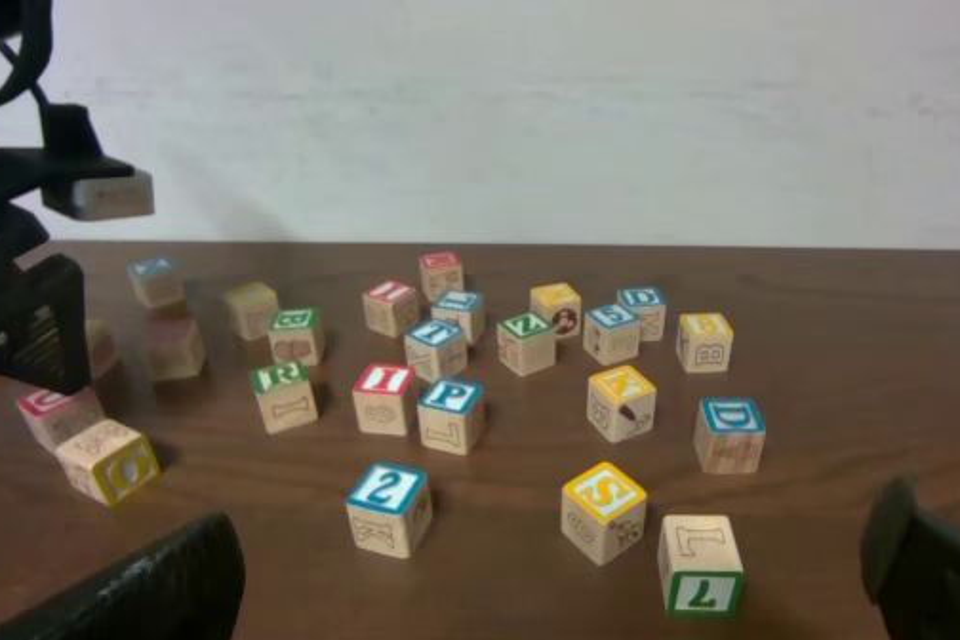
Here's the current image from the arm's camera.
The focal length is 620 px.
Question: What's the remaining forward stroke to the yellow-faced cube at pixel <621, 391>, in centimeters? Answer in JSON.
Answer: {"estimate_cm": 23.7}

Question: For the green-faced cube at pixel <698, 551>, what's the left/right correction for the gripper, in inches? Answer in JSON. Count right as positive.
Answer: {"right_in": 2.5}

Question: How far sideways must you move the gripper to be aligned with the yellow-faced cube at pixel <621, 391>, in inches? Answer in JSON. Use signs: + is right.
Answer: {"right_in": 1.6}

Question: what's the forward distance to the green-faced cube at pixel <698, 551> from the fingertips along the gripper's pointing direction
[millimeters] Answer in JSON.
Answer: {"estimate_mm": 127}

